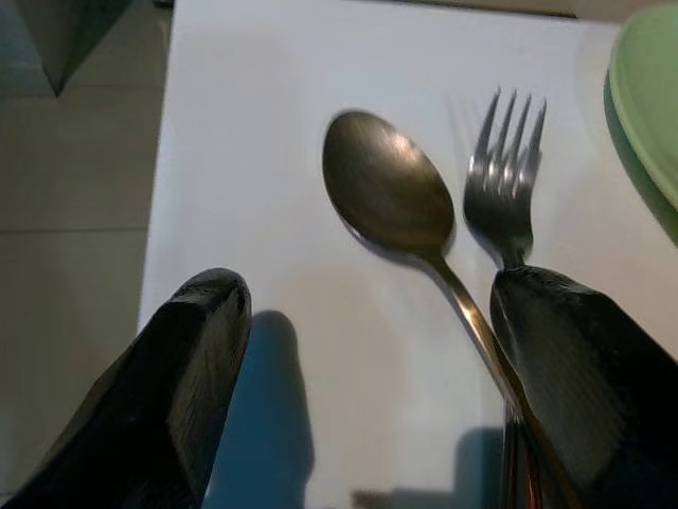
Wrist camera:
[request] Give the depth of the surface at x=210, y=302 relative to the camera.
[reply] 0.082 m
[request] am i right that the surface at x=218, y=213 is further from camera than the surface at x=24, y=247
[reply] nope
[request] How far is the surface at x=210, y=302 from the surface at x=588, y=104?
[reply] 0.186 m
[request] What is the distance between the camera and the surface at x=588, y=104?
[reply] 0.188 m
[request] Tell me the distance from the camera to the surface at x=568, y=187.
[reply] 0.156 m
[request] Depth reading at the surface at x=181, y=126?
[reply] 0.148 m
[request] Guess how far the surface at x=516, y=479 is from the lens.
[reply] 0.101 m
